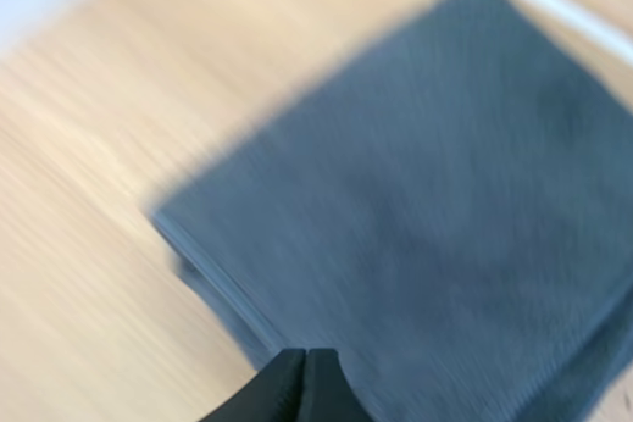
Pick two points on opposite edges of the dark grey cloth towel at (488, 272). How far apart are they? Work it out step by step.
True span ~ 17.1 cm
Endpoints: (290, 107), (613, 377)
Span in pixels = sqrt((613 - 290)**2 + (377 - 107)**2) = 421 px
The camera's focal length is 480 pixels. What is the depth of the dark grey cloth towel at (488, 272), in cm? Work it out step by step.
Depth = focal length * true span / span in pixels = 480 * 17.1 / 421 = 19.5 cm
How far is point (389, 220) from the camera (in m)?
0.18
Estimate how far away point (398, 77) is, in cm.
20.9
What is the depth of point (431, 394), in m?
0.17
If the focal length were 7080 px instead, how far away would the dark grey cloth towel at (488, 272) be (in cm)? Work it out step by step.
Depth = focal length * true span / span in pixels = 7080 * 17.1 / 421 = 287.6 cm
